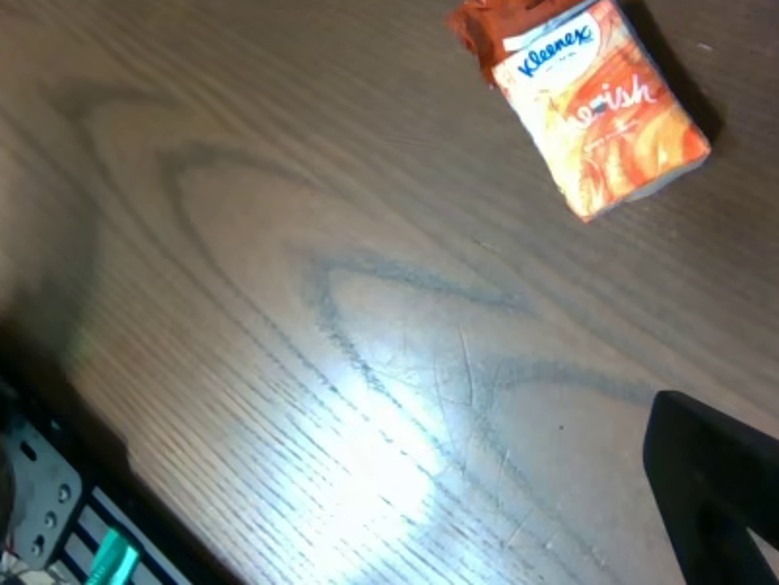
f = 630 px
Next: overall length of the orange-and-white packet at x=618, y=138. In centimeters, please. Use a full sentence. At its longest, the orange-and-white packet at x=618, y=138 measures roughly 7.5 cm.
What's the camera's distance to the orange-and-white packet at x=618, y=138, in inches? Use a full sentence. From the viewpoint of this photo, the orange-and-white packet at x=618, y=138 is 9.3 in away.
